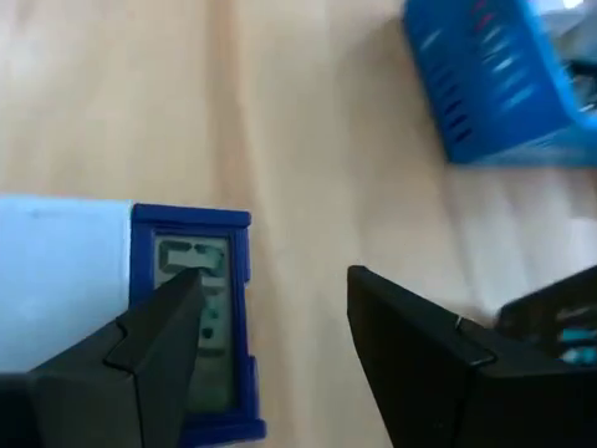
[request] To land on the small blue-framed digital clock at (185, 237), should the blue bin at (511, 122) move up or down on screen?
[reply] down
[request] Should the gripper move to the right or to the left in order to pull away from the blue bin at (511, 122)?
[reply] left
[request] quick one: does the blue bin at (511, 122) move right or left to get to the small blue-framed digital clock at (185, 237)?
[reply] left
